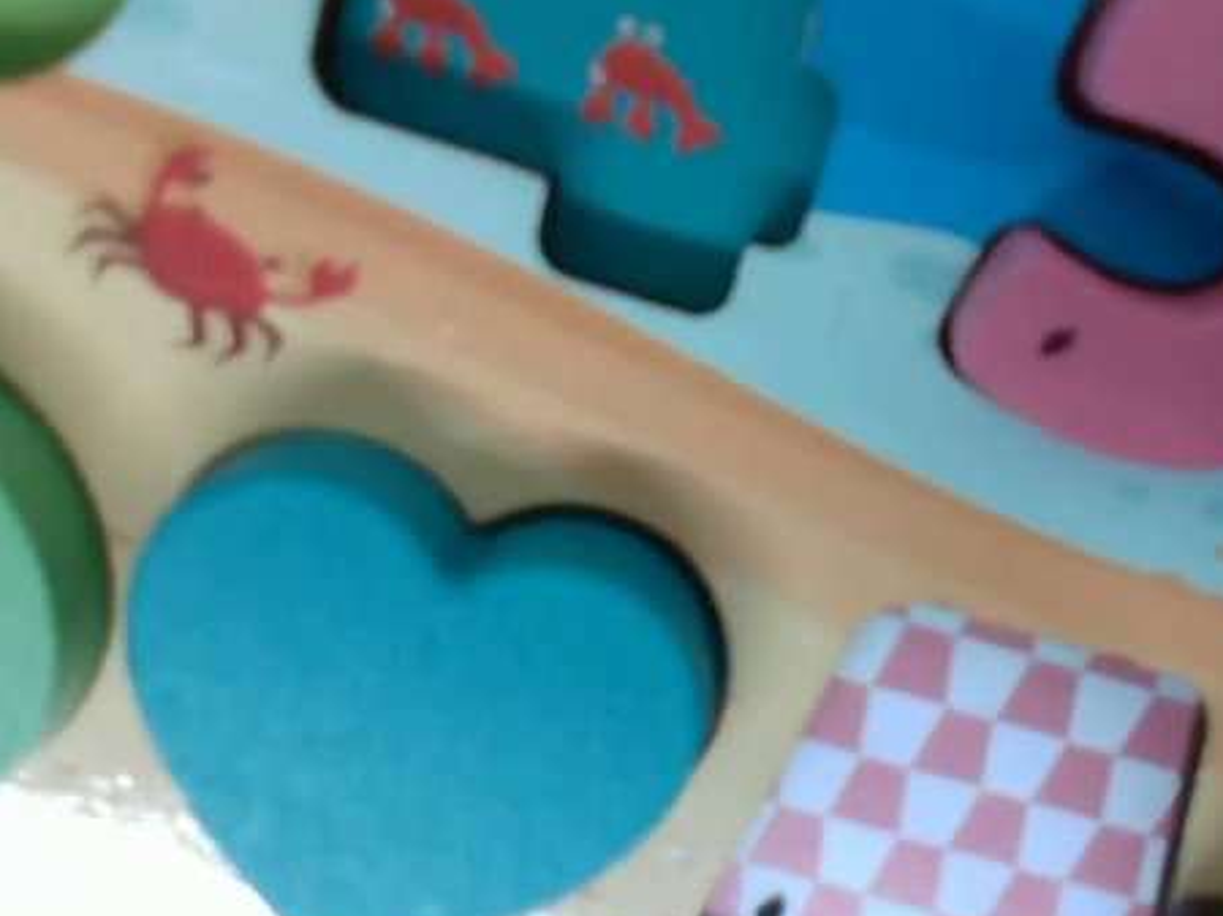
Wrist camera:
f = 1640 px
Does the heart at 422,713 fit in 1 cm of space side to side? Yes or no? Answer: No.
